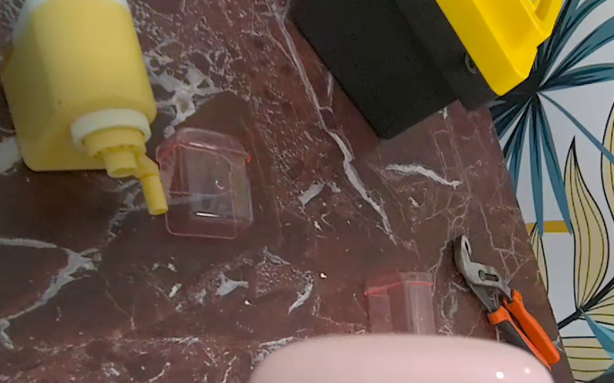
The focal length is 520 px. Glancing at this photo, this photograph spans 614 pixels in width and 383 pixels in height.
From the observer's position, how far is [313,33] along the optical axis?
0.497 metres

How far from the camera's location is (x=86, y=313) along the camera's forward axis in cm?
30.7

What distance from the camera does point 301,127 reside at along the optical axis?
46.3cm

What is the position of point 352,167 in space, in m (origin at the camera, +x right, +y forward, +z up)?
(0.045, 0.486, 0.019)

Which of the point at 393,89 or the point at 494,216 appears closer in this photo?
the point at 393,89

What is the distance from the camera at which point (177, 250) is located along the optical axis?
1.158 ft

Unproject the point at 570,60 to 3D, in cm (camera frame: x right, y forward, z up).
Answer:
(35.3, 67.4, 16.2)

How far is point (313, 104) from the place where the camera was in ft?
1.581

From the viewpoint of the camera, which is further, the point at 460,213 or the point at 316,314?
the point at 460,213

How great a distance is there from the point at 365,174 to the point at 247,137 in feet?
0.408

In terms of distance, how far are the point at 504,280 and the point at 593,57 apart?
310mm

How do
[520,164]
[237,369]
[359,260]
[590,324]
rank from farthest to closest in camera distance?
[520,164]
[590,324]
[359,260]
[237,369]

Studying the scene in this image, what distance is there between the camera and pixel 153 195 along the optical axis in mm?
321

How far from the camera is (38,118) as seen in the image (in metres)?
0.292

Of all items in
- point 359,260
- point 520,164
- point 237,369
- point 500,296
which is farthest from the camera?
point 520,164

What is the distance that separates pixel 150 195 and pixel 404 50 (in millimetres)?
245

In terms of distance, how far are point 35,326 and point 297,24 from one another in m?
0.326

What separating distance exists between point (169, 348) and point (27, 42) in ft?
0.550

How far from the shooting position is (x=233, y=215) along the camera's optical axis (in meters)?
0.383

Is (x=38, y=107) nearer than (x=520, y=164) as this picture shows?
Yes

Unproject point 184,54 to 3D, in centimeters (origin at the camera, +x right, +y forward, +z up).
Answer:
(-8.5, 41.6, 9.0)

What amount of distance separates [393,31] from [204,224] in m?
0.217

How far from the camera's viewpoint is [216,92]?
420 millimetres
